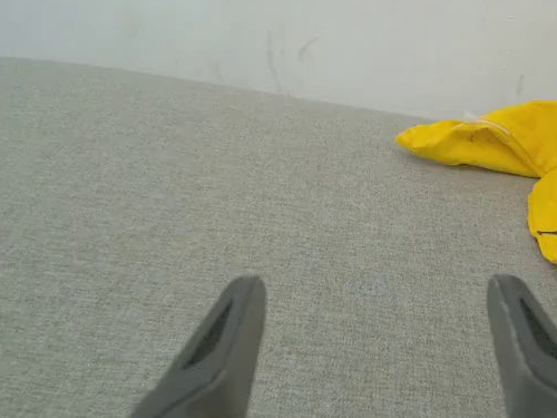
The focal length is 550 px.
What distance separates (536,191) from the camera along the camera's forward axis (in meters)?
0.30

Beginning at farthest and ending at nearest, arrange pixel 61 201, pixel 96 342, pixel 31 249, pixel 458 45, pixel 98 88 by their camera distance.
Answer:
pixel 458 45, pixel 98 88, pixel 61 201, pixel 31 249, pixel 96 342

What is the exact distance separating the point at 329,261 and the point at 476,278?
69 millimetres

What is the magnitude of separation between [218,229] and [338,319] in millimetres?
82

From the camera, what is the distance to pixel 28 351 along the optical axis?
0.22m

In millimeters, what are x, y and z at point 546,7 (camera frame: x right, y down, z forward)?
(257, -198, 500)

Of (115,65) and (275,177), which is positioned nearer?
(275,177)

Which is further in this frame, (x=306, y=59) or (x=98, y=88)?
(x=306, y=59)

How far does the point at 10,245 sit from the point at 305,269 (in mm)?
130

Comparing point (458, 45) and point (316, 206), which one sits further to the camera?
point (458, 45)

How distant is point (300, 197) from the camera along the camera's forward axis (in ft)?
1.00

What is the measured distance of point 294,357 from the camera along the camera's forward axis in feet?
0.69

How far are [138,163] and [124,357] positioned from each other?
0.14m

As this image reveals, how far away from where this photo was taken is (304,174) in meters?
0.33

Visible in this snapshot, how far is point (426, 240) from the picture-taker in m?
0.27

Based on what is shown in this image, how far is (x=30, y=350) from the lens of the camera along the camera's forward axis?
0.22m

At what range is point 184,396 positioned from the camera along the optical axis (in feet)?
0.26

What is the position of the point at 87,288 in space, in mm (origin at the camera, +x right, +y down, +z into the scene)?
(-77, 33, 247)

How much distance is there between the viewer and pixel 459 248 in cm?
26.6

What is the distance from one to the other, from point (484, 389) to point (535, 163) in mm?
177

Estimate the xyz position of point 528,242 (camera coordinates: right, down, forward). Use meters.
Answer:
(0.130, 0.018, 0.272)

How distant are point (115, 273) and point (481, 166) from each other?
8.64 inches

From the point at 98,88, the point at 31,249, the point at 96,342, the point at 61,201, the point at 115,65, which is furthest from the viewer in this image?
the point at 115,65
